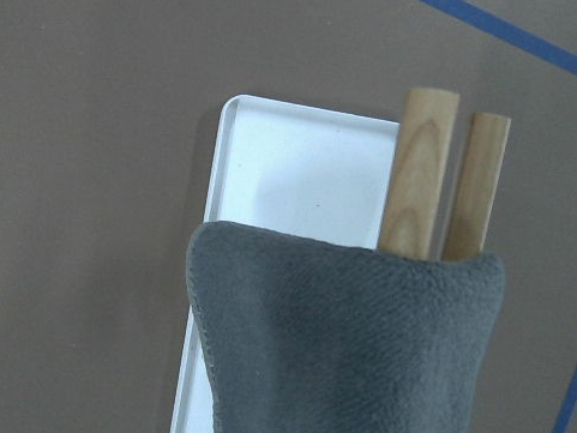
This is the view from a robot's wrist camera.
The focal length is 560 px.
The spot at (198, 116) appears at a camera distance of 26.7 cm.
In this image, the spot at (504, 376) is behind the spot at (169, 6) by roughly 9.0 cm.
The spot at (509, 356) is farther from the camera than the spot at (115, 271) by 7.7 cm.
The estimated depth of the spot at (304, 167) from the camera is 28.5 cm.
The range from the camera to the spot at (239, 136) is 27.3 cm.
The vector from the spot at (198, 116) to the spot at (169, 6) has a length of 5.2 cm.
